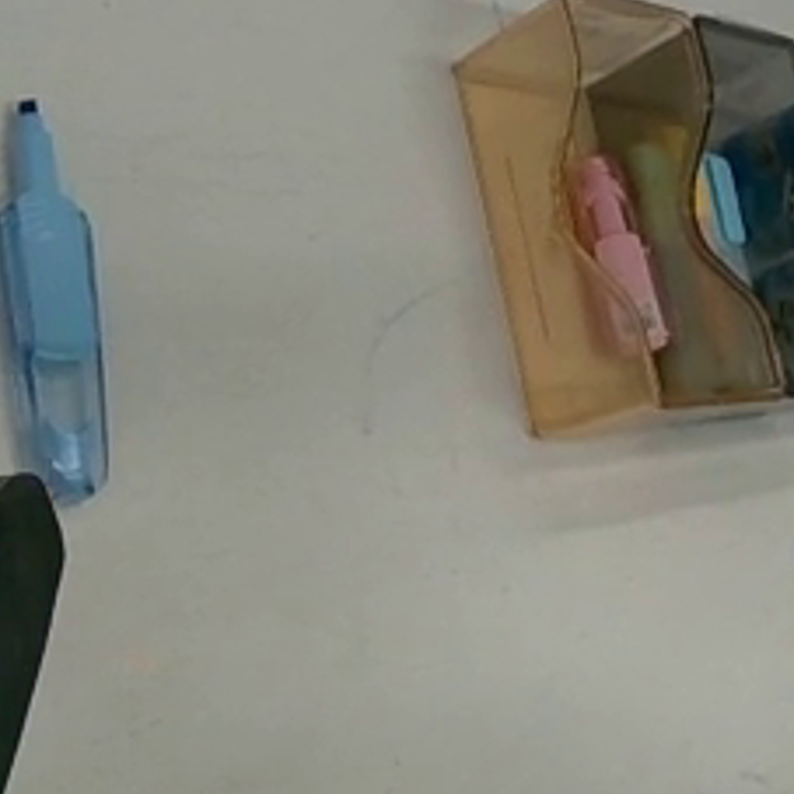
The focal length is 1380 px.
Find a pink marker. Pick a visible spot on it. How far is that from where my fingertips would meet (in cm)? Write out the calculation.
Where the fingertips would meet: pixel (424, 513), depth ≈ 14.9 cm
Pink marker: pixel (606, 208), depth ≈ 55.9 cm
Ahead = object depth - fingertip depth = 55.9 - 14.9 = 41.0 cm
Right of the fingertips ≈ 5.9 cm
Down from the fingertips ≈ -7.8 cm
Distance = √(ahead² + right² + down²) = √(41.0² + 5.9² + (-7.8)²) = 42.2 cm
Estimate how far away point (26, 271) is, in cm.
37.7
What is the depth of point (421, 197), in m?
0.509
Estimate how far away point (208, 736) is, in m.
0.390
